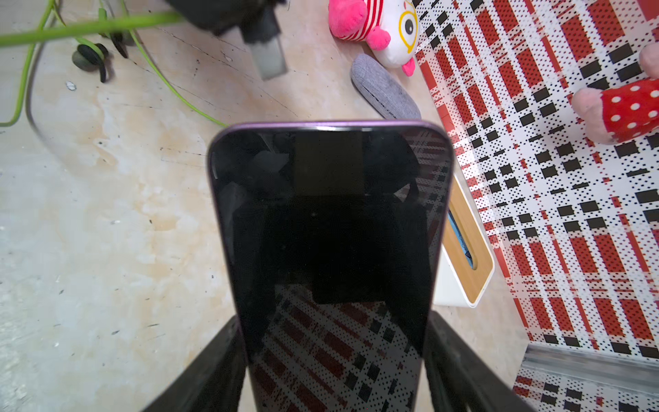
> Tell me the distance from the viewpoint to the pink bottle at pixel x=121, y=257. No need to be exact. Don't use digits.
can't see any pink bottle
> Where in the image can you see the phone?
x=328, y=221
